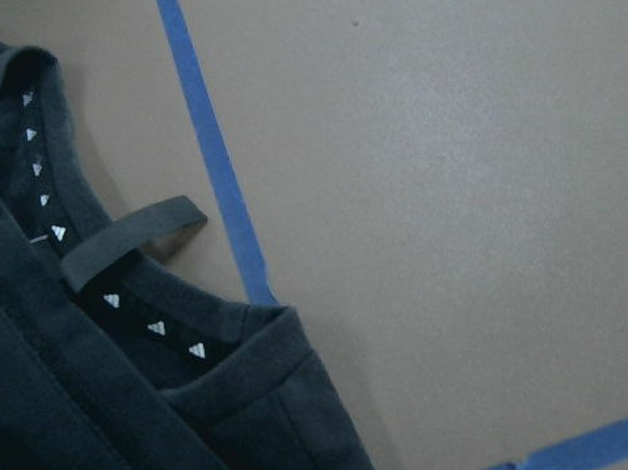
distance camera to the collar at (143, 317):
8.2 inches
the spot at (218, 108) depth:
10.0 inches
distance from camera to the spot at (329, 128):
9.4 inches
estimated 3D distance, the collar at (143, 317) to the spot at (218, 108):
3.7 inches
the spot at (606, 356) vs the spot at (428, 90) closest:
The spot at (606, 356)
direct distance the spot at (606, 356)–the spot at (573, 344):
0.4 inches
lens-to-spot at (96, 203) distance:
9.2 inches
depth at the spot at (573, 344):
7.2 inches
